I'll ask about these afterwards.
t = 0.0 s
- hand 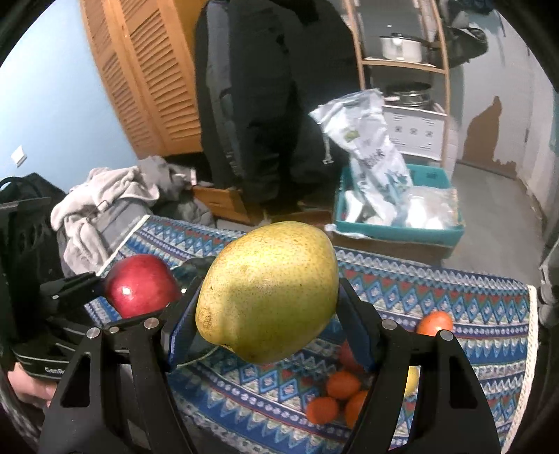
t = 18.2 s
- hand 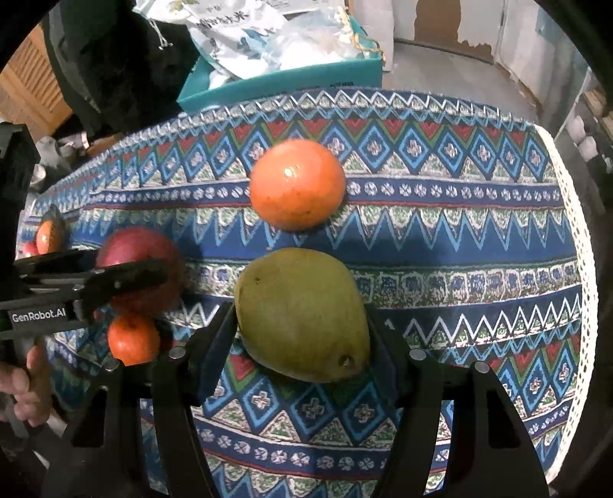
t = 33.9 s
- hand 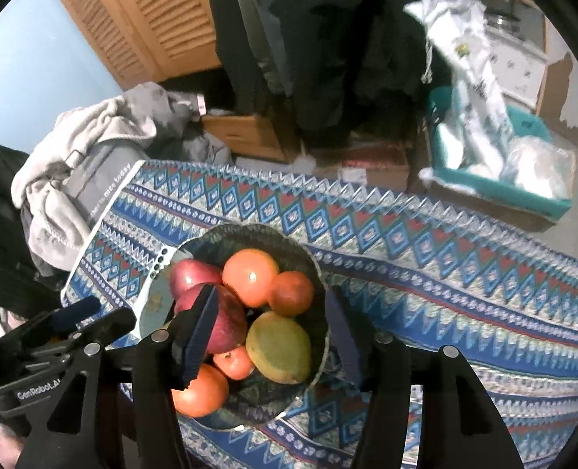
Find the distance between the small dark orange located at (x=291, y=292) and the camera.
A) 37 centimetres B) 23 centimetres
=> B)
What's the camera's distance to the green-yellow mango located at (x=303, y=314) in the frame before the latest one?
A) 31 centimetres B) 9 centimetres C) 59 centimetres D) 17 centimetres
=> B)
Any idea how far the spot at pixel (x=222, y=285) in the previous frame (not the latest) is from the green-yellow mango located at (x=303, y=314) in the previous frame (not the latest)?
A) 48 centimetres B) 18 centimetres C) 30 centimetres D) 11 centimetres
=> D)
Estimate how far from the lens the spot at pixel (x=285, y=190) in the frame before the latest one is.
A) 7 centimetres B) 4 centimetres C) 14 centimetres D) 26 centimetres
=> C)
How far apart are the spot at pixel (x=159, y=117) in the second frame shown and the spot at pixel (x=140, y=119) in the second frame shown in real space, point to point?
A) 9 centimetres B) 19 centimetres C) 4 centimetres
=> A)
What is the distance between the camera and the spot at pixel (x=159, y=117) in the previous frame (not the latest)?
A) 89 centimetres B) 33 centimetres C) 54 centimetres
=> C)
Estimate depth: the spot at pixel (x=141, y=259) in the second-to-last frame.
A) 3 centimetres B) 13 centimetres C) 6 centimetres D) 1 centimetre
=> B)
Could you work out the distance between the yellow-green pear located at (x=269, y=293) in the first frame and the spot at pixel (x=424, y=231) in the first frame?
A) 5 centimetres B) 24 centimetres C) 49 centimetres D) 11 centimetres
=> C)
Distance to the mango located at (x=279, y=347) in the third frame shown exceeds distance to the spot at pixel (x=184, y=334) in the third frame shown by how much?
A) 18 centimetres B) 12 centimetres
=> B)
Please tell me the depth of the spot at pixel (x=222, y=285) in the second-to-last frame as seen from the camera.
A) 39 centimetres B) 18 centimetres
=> B)
